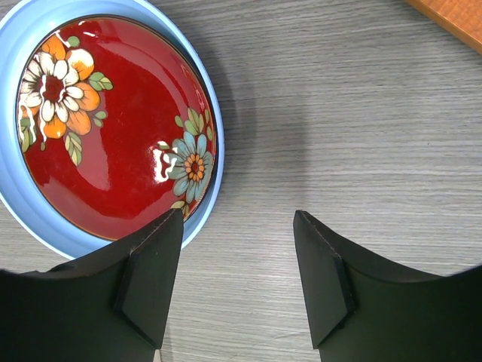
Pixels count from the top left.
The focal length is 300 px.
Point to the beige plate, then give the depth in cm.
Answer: Not in the image
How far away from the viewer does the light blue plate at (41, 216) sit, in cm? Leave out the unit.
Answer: 24
